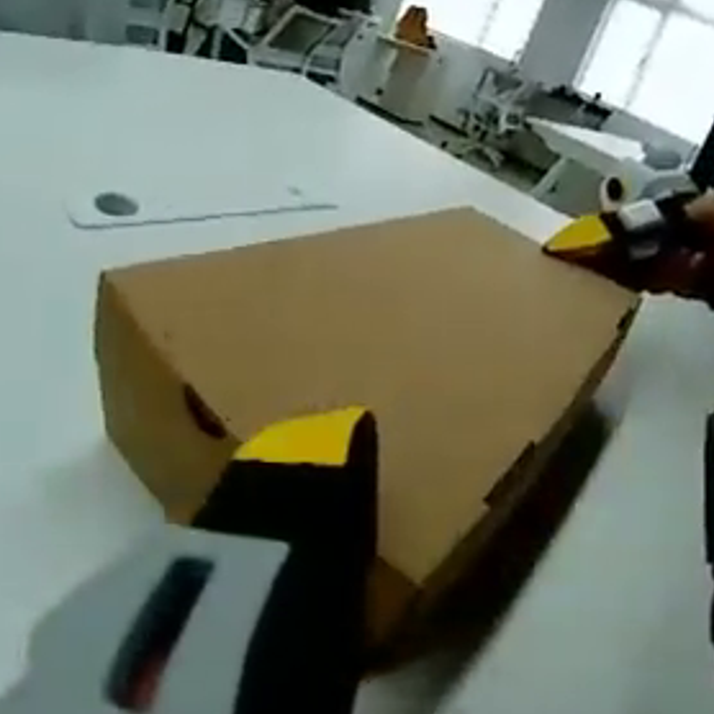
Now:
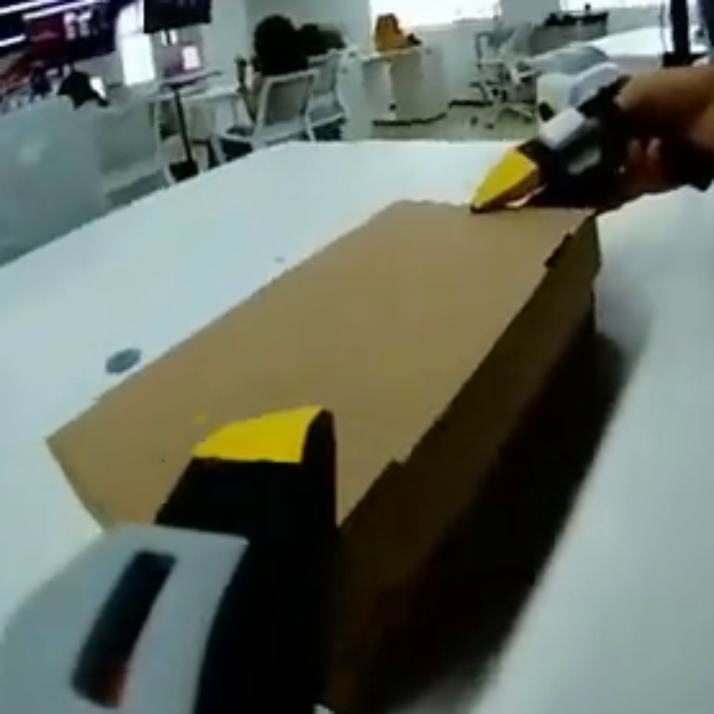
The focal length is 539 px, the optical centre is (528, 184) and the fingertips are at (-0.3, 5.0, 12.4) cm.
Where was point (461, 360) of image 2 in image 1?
[540, 397]
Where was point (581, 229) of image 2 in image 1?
[635, 308]
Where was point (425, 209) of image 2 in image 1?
[493, 226]
